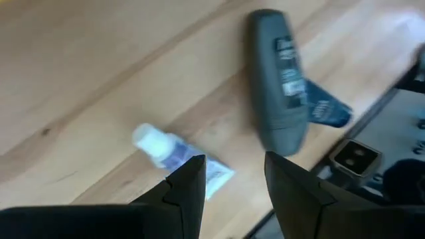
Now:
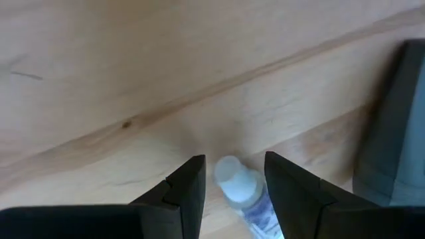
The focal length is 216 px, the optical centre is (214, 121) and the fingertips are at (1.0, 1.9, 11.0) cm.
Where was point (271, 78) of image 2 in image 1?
[158, 62]
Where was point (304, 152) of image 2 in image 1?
[208, 115]
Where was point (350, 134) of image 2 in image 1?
[239, 93]
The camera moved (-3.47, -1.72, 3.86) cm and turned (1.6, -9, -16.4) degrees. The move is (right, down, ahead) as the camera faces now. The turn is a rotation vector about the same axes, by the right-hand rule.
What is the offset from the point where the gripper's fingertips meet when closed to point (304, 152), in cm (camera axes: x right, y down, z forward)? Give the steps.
In image 1: (208, 115)
Lens distortion: small
Corrected for the turn = (208, 115) rotated by (-1.6, 9, 16.4) degrees = (243, 124)
Parallax in x = 243 - 304 = -61 px
Pixels from centre = 243 - 214 = 29 px
Depth = (focal length * move right - pixels from centre * move ahead) / parallax = (216 * (-3.47) - 29 * 3.86) / (-61) = (-749.52 - 111.94) / (-61) = -861.46 / (-61) = 14.1 cm
Right of the camera = (x - centre x) * depth / focal length = (304 - 214) * 14.1 / 216 = 5.9 cm
Down from the camera = (y - centre y) * depth / focal length = (152 - 121) * 14.1 / 216 = 2.0 cm
Offset = (right, down, depth) - fingertips = (5.9, 2.0, 14.1) - (1.0, 1.9, 11.0) = (4.9, 0.1, 3.1) cm
Between the fingers? no
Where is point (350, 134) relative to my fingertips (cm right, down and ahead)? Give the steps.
In image 1: (239, 93)
Lens distortion: small
Corrected for the turn = (239, 93) rotated by (-1.6, 9, 16.4) degrees = (280, 112)
Parallax in x = 280 - 350 = -70 px
Pixels from centre = 280 - 214 = 66 px
Depth = (focal length * move right - pixels from centre * move ahead) / parallax = (216 * (-3.47) - 66 * 3.86) / (-70) = (-749.52 - 254.76) / (-70) = -1004.28 / (-70) = 14.3 cm
Right of the camera = (x - centre x) * depth / focal length = (350 - 214) * 14.3 / 216 = 9.0 cm
Down from the camera = (y - centre y) * depth / focal length = (134 - 121) * 14.3 / 216 = 0.9 cm
Offset = (right, down, depth) - fingertips = (9.0, 0.9, 14.3) - (1.0, 1.9, 11.0) = (8.0, -1.0, 3.3) cm
Between the fingers? no
